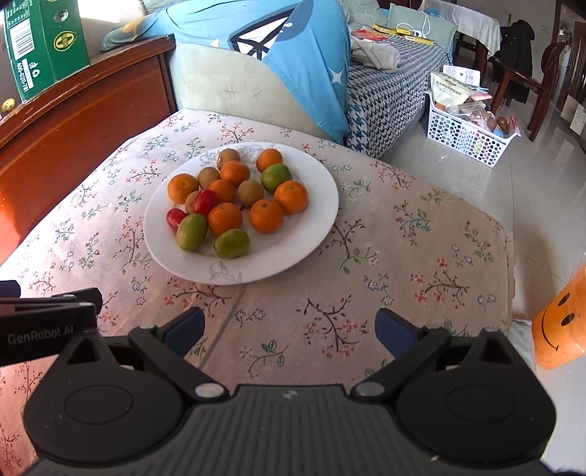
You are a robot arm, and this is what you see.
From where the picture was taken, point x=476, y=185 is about 34 in away.
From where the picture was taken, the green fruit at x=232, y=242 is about 9 in away.
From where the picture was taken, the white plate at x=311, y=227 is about 10 in away.
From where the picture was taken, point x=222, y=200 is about 10 in away.
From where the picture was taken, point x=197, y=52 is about 13 in away.
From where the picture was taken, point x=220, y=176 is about 11 in away.
